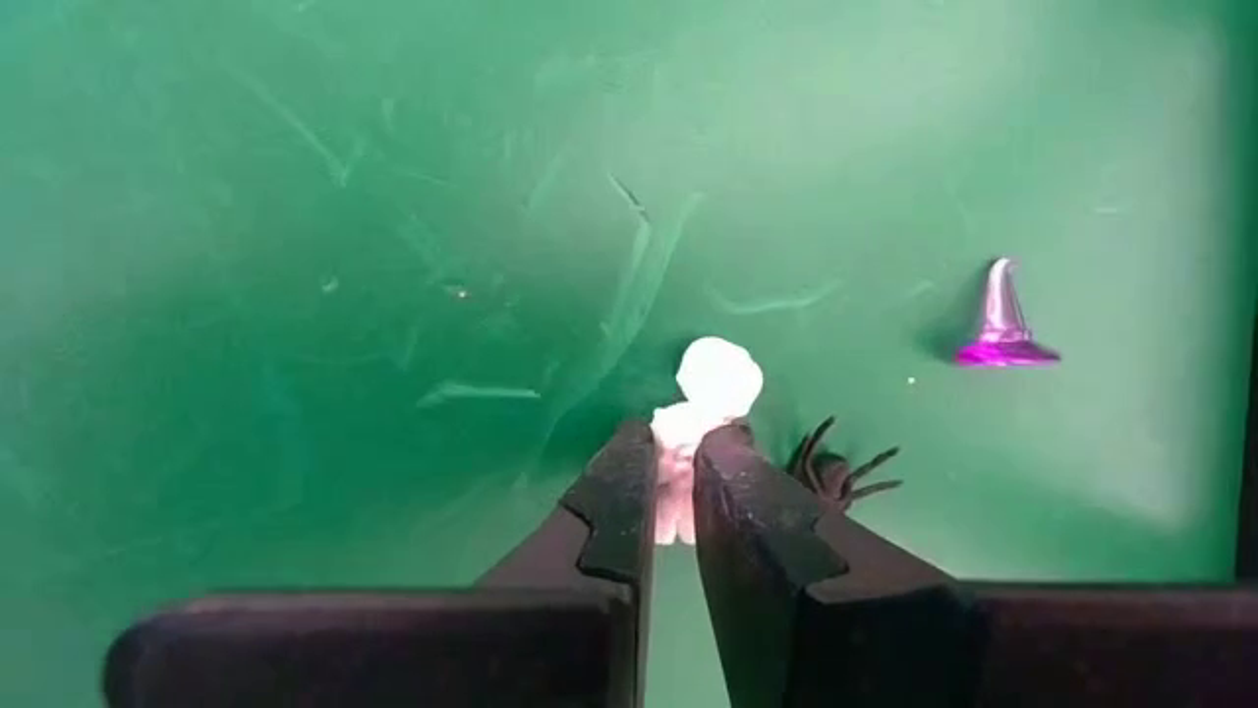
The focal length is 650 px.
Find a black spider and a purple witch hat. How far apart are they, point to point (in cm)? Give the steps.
Black spider: at (822, 471), depth ≈ 12.2 cm
Purple witch hat: at (1003, 347), depth ≈ 13.1 cm
Difference in the image plane ≈ 4.6 cm
Depth difference = 13.1 - 12.2 = 0.9 cm
Straight-line distance = √(difference in the image plane² + depth difference²) = √(4.6² + 0.9²) = 4.7 cm
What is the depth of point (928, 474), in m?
0.136
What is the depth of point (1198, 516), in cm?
17.3
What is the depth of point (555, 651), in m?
0.035
